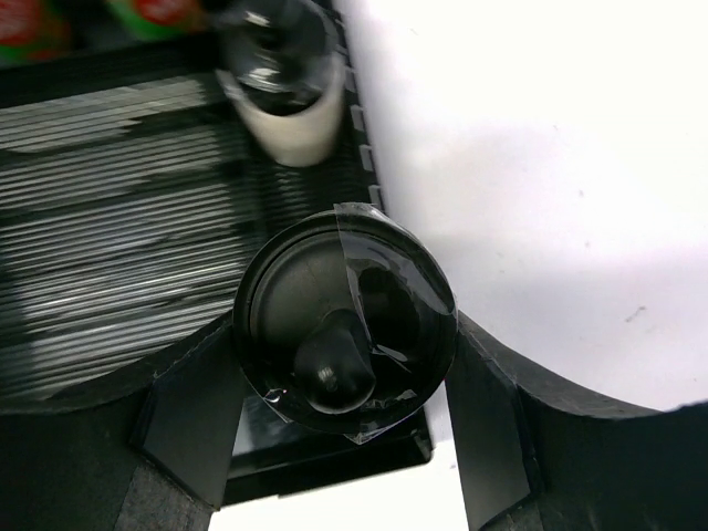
> Farther one, the spot at (405, 145) or the spot at (249, 289)?
The spot at (405, 145).
> From where this photo was taken, how far away is the spot at (402, 478)? Round it. Write numbers in words.
Thirty-one centimetres.
> Which one's further back, the spot at (337, 304) or the spot at (146, 249)?
The spot at (146, 249).
> The spot at (381, 173) closer than 17 centimetres to the lens? (yes/no)
No.
